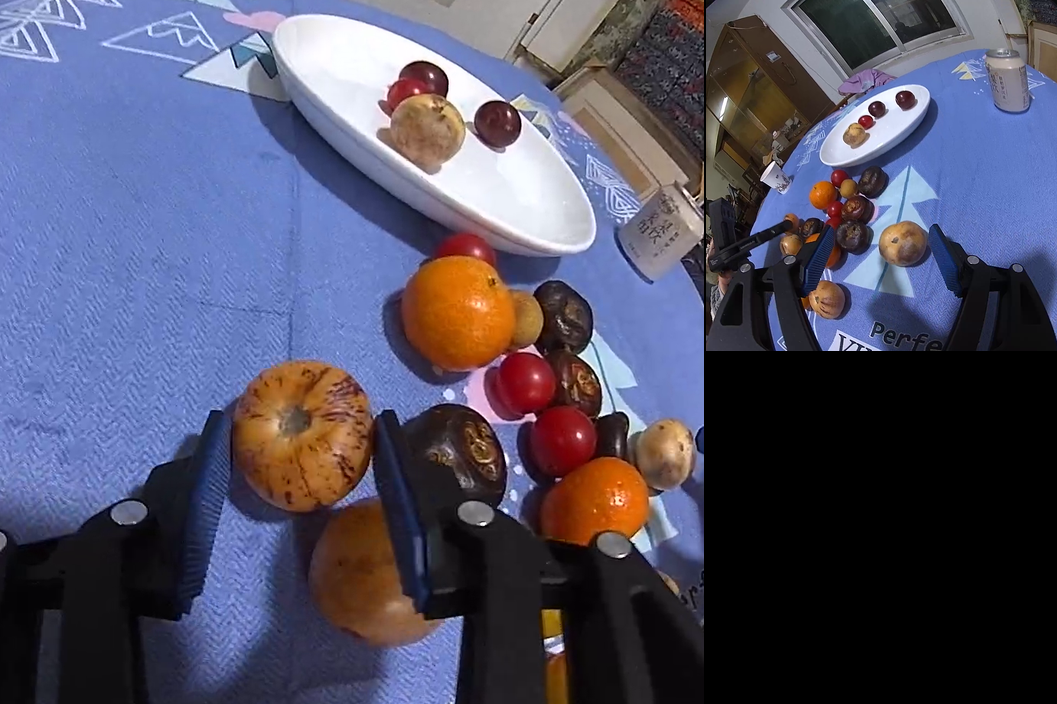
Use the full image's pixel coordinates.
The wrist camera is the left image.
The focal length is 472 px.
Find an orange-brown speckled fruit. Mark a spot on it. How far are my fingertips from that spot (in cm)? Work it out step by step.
Where the fingertips would meet: at (299, 432), depth ≈ 13.1 cm
Orange-brown speckled fruit: at (304, 441), depth ≈ 11.0 cm
Ahead = object depth - fingertip depth = 11.0 - 13.1 = -2.1 cm
Right of the fingertips ≈ 0.1 cm
Down from the fingertips ≈ -0.3 cm
Distance = √(ahead² + right² + down²) = √((-2.1)² + 0.1² + (-0.3)²) = 2.1 cm
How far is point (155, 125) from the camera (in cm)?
21.4
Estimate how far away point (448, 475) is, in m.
0.093
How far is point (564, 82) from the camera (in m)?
1.288
